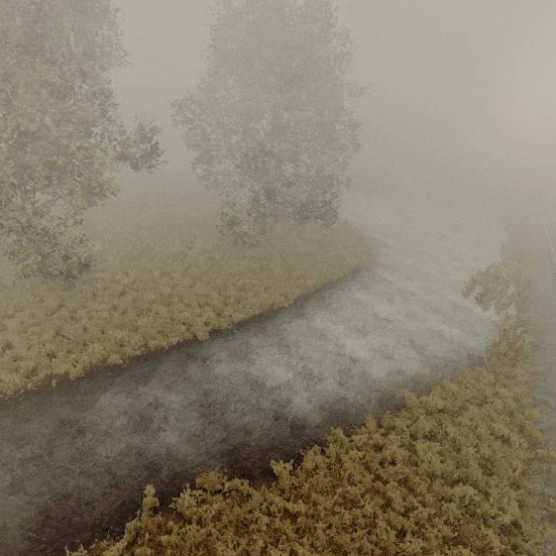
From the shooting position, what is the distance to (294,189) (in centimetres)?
2515

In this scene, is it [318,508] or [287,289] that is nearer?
[318,508]

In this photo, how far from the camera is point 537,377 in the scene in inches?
584

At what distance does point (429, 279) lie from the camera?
25.7 meters

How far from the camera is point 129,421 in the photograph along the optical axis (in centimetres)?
1050

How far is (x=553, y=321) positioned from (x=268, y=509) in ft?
68.9

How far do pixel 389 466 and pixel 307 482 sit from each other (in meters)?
2.56

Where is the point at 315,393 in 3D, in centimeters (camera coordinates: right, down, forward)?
(152, 472, 1281)

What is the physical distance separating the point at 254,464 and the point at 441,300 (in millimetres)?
18151

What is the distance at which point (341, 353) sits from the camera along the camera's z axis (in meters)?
15.5

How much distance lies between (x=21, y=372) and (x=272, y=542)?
34.2ft

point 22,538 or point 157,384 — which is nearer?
point 22,538

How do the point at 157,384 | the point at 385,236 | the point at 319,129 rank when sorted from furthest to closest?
the point at 385,236 → the point at 319,129 → the point at 157,384

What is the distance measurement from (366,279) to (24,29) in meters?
21.9

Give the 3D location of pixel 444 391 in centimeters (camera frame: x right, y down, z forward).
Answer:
(688, 473, 1321)

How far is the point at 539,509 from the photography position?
30.3ft

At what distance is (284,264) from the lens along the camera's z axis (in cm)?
2388

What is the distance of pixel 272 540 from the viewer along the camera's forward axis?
782 centimetres

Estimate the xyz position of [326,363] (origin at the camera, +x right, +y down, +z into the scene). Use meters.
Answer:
(2.24, 3.97, 14.69)

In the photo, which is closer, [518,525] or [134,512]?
[134,512]

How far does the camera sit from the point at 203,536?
7.54 meters

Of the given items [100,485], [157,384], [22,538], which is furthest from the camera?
[157,384]

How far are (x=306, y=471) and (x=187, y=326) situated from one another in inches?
347
